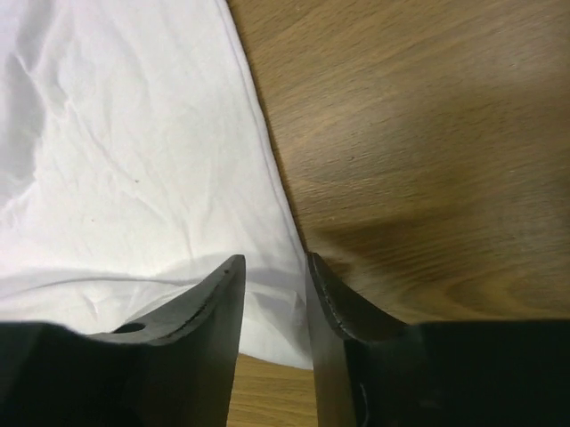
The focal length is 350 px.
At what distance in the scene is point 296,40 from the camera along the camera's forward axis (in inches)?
5.65

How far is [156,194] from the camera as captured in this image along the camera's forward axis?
0.678ft

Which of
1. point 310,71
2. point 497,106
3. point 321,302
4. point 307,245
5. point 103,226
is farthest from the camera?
point 103,226

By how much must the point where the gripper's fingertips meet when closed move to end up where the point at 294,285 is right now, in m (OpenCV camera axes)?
(0.009, 0.015, 0.027)

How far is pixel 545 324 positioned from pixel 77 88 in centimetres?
25.4

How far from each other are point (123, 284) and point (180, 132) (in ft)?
0.410

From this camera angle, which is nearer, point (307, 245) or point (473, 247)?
point (473, 247)

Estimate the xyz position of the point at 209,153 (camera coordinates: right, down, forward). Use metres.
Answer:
(-0.039, -0.032, 0.180)

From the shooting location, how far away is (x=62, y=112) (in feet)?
0.748

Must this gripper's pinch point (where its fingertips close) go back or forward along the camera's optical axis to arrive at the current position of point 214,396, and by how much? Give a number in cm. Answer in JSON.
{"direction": "back", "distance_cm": 6.6}

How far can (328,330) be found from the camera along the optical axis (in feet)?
0.241

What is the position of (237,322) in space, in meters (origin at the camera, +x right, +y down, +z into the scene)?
(-0.017, 0.037, 0.121)

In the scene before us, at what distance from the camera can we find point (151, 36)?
178 mm

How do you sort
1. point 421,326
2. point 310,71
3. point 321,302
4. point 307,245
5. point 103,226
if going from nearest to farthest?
1. point 421,326
2. point 321,302
3. point 310,71
4. point 307,245
5. point 103,226

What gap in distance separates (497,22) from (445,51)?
0.053 ft

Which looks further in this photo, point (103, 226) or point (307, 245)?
point (103, 226)

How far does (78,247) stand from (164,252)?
92 millimetres

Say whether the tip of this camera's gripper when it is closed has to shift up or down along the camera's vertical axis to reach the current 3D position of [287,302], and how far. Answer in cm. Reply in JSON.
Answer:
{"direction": "down", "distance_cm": 2.6}

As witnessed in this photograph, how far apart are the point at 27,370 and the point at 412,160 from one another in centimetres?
13.1

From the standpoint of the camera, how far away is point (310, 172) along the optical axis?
0.513 ft

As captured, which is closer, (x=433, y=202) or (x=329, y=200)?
(x=433, y=202)

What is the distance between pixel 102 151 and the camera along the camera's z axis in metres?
0.219

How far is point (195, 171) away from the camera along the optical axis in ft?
0.616

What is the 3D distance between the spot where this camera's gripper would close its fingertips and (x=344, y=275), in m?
0.035

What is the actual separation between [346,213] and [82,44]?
0.600 ft

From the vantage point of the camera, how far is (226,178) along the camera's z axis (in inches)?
7.04

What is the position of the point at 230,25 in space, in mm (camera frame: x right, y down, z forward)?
(-25, -85, 155)
